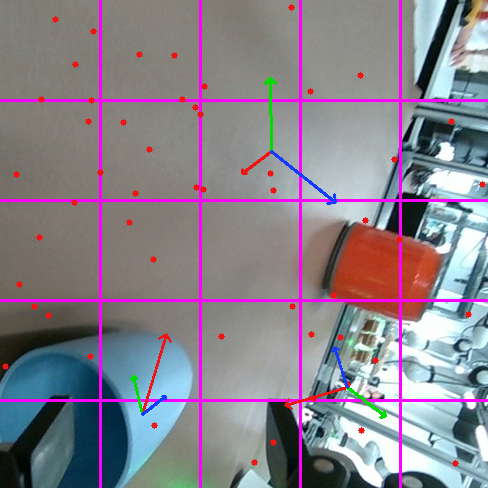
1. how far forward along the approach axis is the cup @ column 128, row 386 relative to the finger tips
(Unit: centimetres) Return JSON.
{"value_cm": 4.9}
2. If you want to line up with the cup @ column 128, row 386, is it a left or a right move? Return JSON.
{"value": "left"}
